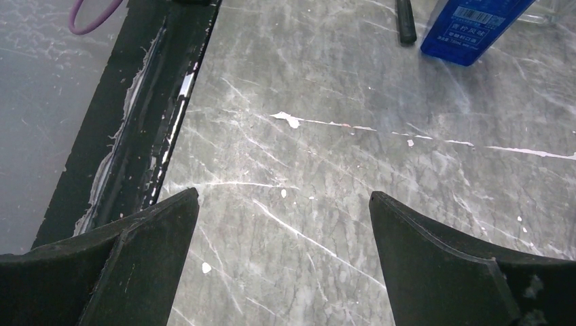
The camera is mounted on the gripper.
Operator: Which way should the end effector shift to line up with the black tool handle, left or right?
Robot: right
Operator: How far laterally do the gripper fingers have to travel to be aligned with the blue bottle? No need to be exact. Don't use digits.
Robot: seventeen centimetres to the right
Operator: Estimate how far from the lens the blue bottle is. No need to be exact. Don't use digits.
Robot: twenty-seven centimetres
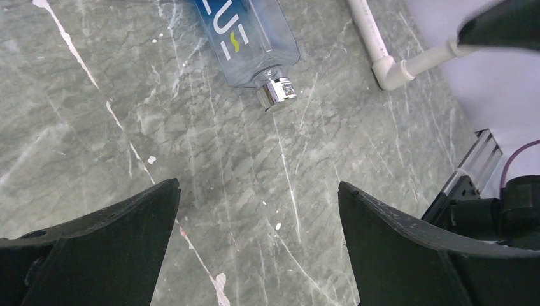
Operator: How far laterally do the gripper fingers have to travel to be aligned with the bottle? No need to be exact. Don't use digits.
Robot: one centimetre to the left
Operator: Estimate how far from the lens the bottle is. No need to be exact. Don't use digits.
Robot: twenty-three centimetres
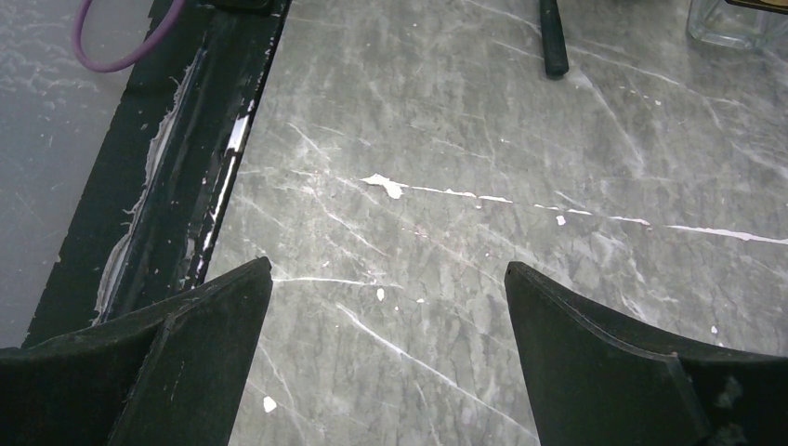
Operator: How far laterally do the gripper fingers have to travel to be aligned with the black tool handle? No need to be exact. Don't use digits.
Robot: thirteen centimetres to the right
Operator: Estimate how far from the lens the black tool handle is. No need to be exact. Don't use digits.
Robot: thirty-three centimetres
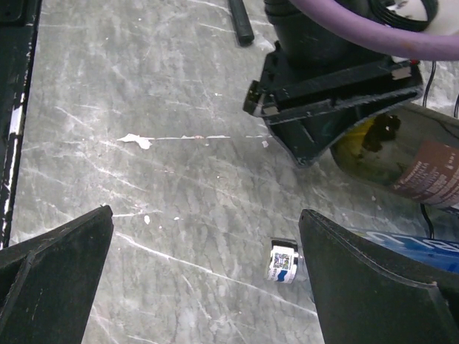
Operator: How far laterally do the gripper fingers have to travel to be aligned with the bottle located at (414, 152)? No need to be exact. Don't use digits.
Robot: sixteen centimetres to the right
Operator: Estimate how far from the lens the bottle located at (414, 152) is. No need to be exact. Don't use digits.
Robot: twenty-four centimetres
